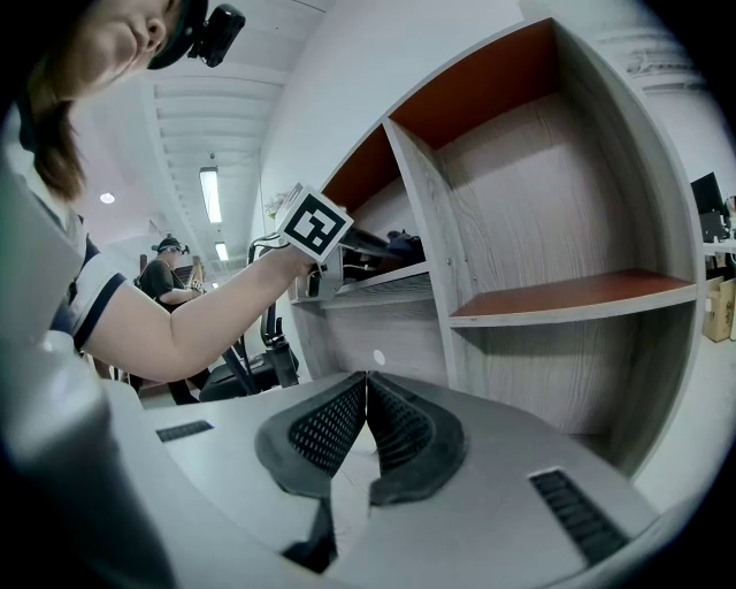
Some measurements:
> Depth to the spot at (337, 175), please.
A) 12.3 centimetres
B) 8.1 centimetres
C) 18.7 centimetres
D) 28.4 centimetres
D) 28.4 centimetres
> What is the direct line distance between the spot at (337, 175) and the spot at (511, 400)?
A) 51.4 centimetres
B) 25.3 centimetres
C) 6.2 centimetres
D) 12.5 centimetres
A) 51.4 centimetres
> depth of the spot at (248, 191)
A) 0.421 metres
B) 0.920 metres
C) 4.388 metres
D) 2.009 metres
D) 2.009 metres
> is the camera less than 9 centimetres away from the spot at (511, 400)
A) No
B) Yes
A) No
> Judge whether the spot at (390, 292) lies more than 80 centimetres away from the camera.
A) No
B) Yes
A) No
